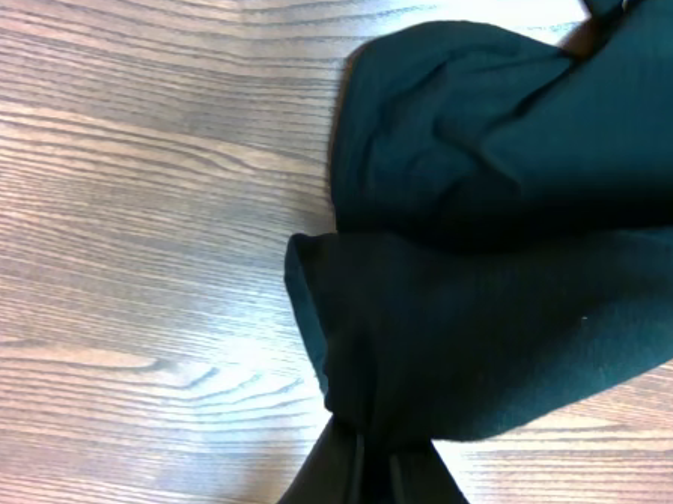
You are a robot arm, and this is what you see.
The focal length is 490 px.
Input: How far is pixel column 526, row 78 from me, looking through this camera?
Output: 28.6 cm
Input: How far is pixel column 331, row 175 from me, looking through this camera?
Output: 31.2 cm
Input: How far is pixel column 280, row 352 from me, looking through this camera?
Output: 35.9 cm
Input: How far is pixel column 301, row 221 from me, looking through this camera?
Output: 32.6 cm
